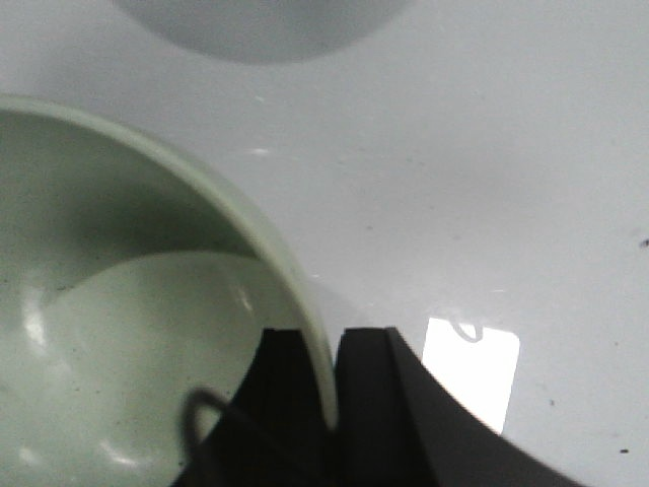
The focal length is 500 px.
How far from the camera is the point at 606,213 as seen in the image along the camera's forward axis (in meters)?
0.191

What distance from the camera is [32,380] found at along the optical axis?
15.8 centimetres

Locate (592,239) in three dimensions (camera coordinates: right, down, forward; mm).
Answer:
(104, 3, 193)

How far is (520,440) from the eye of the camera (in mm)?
204

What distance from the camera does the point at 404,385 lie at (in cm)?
9.0

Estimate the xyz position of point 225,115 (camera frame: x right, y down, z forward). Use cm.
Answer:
(-3.9, -4.7, 20.4)

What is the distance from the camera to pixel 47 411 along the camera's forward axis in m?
0.157

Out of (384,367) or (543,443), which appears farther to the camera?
(543,443)

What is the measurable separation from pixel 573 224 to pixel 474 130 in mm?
52

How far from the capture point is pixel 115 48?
0.206 metres

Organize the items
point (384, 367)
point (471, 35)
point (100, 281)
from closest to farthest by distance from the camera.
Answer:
1. point (384, 367)
2. point (100, 281)
3. point (471, 35)

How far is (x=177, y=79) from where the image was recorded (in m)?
0.204

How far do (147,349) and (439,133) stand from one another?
13.2 centimetres

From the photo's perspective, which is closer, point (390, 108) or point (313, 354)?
point (313, 354)

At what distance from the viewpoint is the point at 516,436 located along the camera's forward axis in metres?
0.204

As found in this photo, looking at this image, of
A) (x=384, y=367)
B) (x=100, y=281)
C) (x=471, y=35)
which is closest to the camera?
(x=384, y=367)

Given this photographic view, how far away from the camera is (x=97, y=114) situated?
20.5 cm

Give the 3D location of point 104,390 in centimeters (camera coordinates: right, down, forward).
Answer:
(-6.9, 5.1, 16.2)

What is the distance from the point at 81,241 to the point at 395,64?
130 mm

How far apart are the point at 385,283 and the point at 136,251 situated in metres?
0.097

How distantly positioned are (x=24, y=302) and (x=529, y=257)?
0.592ft

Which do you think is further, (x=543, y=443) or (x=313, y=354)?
(x=543, y=443)

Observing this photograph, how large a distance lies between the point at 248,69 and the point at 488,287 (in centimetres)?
12.9
